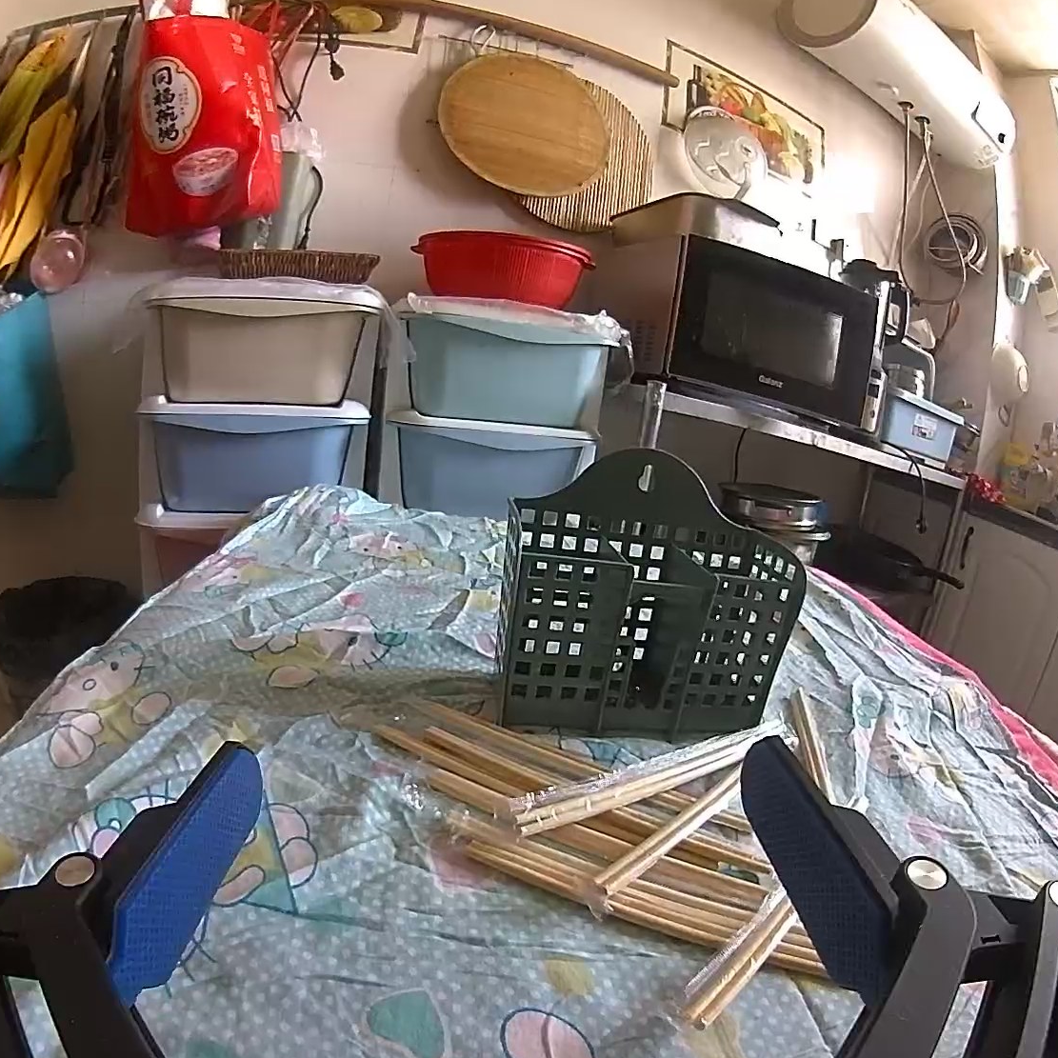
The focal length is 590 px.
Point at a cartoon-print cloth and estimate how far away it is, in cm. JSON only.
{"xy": [431, 1027], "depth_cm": 15.4}
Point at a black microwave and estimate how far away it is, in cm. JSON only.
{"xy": [722, 317], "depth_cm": 83.2}
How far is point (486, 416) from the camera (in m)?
0.826
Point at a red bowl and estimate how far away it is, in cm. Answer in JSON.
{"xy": [463, 262], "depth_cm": 78.6}
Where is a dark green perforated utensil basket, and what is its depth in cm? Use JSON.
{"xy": [648, 614], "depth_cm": 32.1}
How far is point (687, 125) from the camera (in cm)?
102.0
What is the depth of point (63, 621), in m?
0.855
